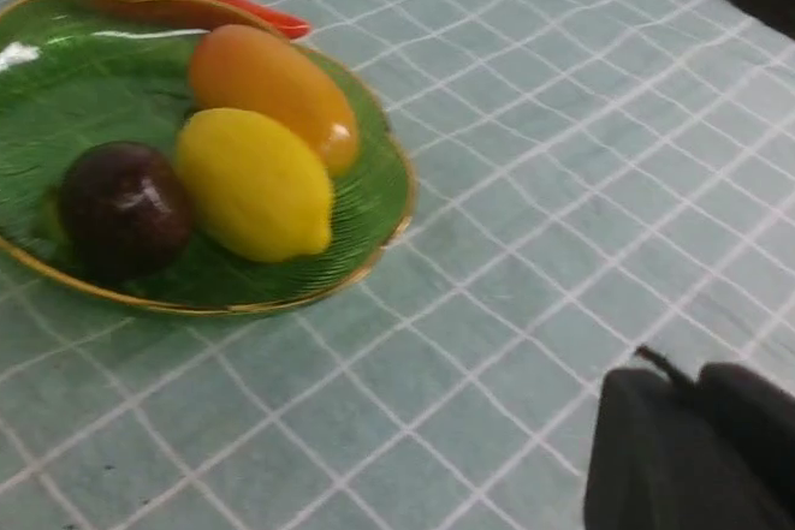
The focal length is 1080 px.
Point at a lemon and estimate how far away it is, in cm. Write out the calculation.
Pixel: (248, 168)
Endpoints: (255, 113), (255, 261)
Size in pixels = 261 − 113 = 148 px
Actual size ≈ 7.0 cm
Depth = focal length × actual size / size in pixels = 1080 × 7.0 / 148 = 51.1 cm
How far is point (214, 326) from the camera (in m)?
0.488
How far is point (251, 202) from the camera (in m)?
0.499
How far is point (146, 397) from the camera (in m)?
0.452
